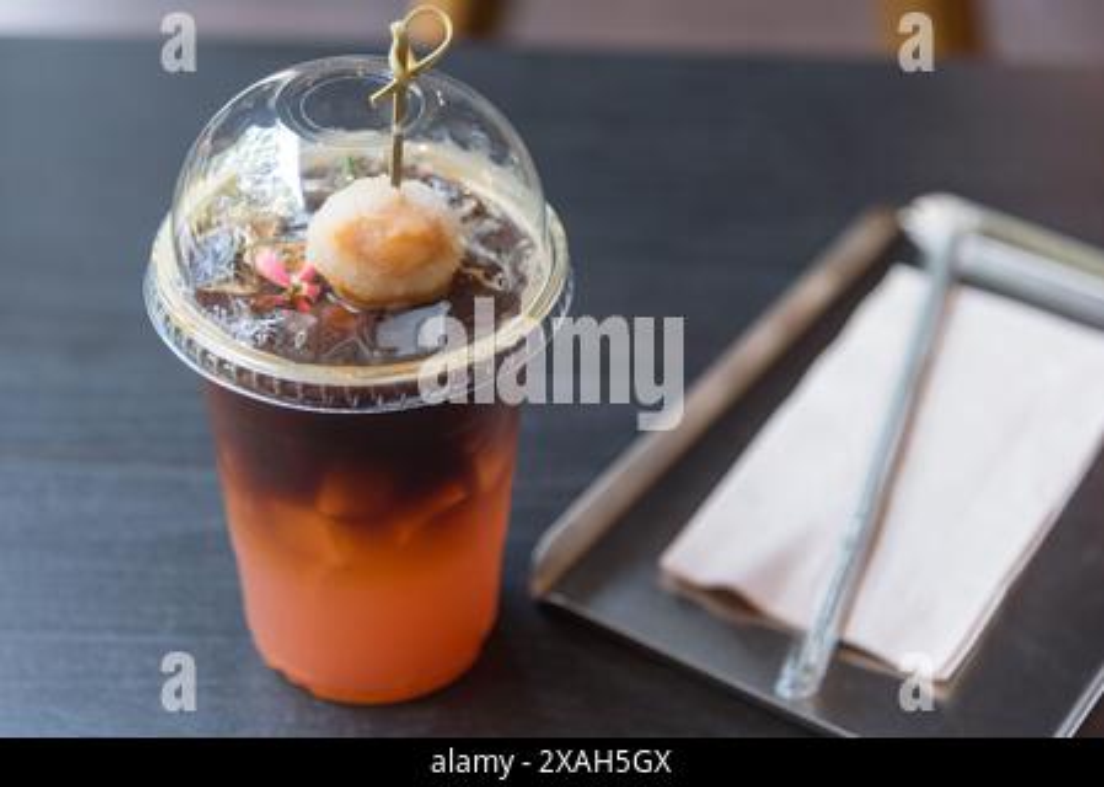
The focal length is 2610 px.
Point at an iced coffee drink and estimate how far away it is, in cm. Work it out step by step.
Location: (352, 362)
Opposite edges: (347, 57), (372, 702)
Span in the image = √((372 - 347)² + (702 - 57)²) = 645 px
Actual span ≈ 15.2 cm
Depth = focal length · actual span / span in the image = 2610 · 15.2 / 645 = 61.5 cm
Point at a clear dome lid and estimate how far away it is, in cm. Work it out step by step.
Location: (288, 190)
Opposite edges: (146, 288), (529, 161)
Span in the image = √((529 - 146)² + (288 - 161)²) = 404 px
Actual span ≈ 9.6 cm
Depth = focal length · actual span / span in the image = 2610 · 9.6 / 404 = 62.0 cm
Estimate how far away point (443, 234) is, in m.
0.600
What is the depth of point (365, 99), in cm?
62.0
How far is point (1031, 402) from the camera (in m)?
0.751
